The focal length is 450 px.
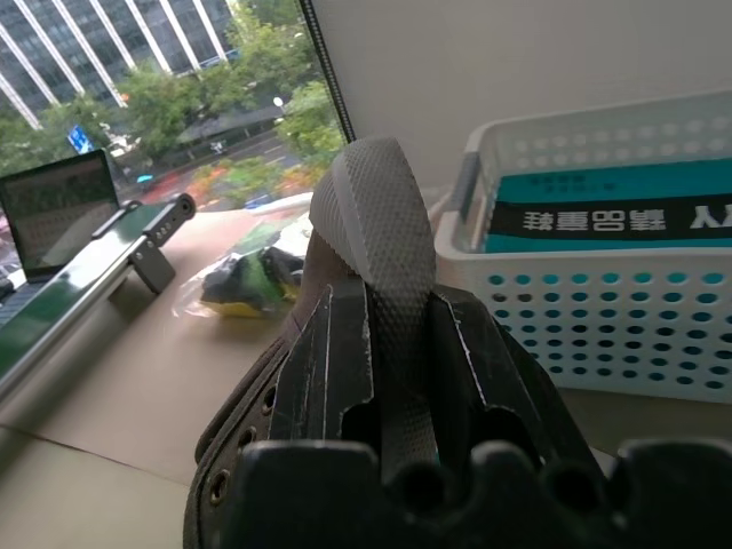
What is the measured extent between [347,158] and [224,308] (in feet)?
1.32

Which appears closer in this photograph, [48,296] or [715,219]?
[715,219]

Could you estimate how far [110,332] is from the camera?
536 mm

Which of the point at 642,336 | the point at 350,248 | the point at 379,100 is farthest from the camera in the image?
the point at 379,100

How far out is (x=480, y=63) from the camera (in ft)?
1.74

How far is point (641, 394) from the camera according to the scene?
28.1 centimetres

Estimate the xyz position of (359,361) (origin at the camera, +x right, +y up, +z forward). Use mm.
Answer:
(0, -13, 68)

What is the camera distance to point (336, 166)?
108 millimetres

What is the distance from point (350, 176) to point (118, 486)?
38.8 centimetres

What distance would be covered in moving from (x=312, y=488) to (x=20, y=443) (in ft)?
1.73

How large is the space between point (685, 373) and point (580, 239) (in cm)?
9.6

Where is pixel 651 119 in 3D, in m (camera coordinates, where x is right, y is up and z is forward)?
(0.203, 0.108, 0.315)

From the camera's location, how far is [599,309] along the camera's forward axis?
0.804 ft

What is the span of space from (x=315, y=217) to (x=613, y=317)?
202 millimetres

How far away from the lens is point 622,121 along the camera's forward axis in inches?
12.63

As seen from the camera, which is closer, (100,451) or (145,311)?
(100,451)

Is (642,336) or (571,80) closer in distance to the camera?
(642,336)

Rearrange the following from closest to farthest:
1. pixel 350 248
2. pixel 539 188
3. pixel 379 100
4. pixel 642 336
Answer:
pixel 350 248, pixel 642 336, pixel 539 188, pixel 379 100

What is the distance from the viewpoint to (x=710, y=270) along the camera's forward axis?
206 millimetres

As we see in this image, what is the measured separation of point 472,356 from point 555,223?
10.07 inches

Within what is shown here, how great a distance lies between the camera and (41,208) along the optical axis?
0.86m

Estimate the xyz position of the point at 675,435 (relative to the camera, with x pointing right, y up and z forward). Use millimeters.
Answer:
(186, -96, 266)

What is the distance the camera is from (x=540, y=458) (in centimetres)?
6.6
